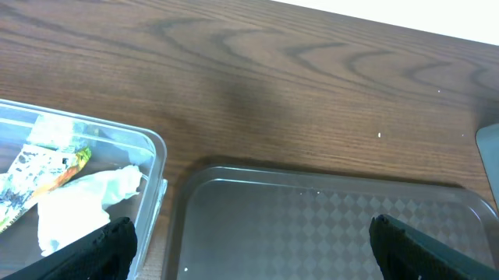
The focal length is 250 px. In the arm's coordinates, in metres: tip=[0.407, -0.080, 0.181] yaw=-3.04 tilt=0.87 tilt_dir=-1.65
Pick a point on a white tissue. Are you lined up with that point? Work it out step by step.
White tissue: at (73, 215)
Going straight down, the gripper lands at: (211, 239)
Offset right in the image ≈ -0.128 m
Offset up in the image ≈ 0.018 m
Image right, in the arm's axes = (cos(yaw), sin(yaw)) = (cos(-3.04), sin(-3.04)) = (-0.995, -0.101)
Image up, in the arm's axes = (-sin(yaw), cos(yaw)) = (0.101, -0.995)
Move = offset right × image right + offset up × image up = -0.128 × (-0.995, -0.101) + 0.018 × (0.101, -0.995) = (0.129, -0.005) m
Goal = tip + move = (0.407, -0.080) + (0.129, -0.005) = (0.536, -0.085) m
Distance to move = √(0.129² + (-0.005)²) = 0.129 m
Lined up (within 0.02 m)? 0.129 ≥ 0.02, so no
